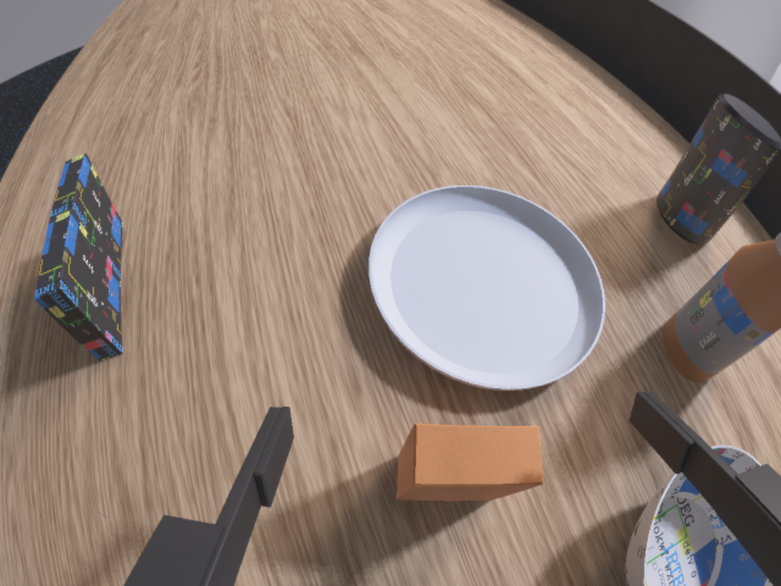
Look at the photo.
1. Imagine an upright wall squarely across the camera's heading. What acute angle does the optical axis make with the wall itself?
34°
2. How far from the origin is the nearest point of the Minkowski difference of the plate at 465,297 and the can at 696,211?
12.2 cm
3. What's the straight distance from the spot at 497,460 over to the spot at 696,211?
28.0 cm
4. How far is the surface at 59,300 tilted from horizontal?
90°
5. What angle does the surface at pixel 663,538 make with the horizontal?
0°
